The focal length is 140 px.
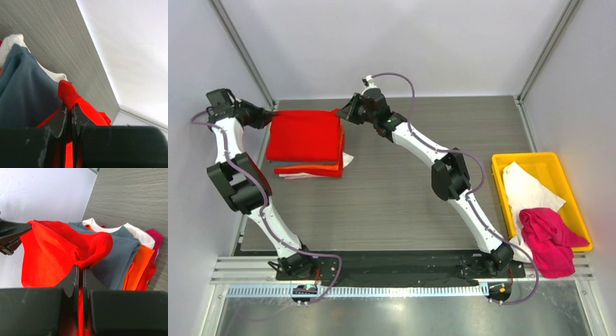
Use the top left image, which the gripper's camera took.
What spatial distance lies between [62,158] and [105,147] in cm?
4.2

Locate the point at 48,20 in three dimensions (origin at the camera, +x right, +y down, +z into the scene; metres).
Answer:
(-0.083, -0.146, 0.310)

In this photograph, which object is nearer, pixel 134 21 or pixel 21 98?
pixel 21 98

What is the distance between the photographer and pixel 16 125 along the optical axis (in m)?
0.194

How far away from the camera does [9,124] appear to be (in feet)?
0.600

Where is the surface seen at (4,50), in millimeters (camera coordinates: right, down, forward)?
(-123, -52, 203)

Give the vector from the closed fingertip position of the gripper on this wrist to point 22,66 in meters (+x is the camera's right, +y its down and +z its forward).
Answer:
(-0.068, -0.043, 0.031)

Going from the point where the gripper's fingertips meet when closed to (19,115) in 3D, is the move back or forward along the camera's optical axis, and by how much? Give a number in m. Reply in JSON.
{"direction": "forward", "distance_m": 0.050}

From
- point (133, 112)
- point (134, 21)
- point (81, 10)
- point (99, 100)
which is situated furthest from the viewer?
point (133, 112)

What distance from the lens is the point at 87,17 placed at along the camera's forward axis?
1.362 ft

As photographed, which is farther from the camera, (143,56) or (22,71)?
(143,56)

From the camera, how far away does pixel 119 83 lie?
731 millimetres

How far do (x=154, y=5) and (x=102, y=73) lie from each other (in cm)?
36.2

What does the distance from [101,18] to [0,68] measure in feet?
1.038

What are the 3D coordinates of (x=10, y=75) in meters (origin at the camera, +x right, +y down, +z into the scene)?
(-0.097, -0.011, 0.174)

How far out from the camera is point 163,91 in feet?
1.939

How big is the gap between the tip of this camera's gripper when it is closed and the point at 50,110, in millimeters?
122

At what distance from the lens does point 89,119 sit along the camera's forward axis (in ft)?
0.296

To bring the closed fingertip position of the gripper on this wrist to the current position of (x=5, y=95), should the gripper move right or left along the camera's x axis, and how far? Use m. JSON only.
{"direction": "left", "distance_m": 0.086}

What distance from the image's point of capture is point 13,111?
188mm

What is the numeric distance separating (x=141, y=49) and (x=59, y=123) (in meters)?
0.426

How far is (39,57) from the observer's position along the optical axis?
0.321 meters

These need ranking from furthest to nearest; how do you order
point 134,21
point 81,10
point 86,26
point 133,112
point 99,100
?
point 133,112
point 99,100
point 86,26
point 81,10
point 134,21

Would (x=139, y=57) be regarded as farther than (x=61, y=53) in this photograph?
Yes

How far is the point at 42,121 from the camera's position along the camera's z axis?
242 mm

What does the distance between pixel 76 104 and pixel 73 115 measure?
2.7cm

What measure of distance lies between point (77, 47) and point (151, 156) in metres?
0.422
